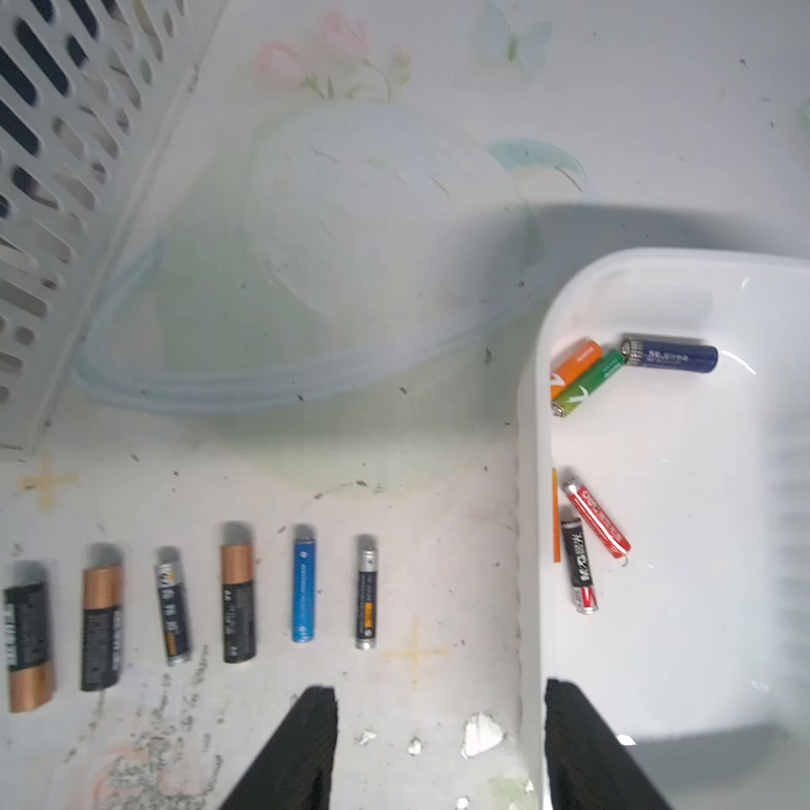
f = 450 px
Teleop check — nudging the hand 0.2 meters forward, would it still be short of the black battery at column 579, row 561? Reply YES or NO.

NO

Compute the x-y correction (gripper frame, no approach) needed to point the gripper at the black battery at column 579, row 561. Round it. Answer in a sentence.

In gripper coordinates, pointing the fingers straight at the black battery at column 579, row 561 calls for a shift of 0.07 meters right and 0.07 meters down.

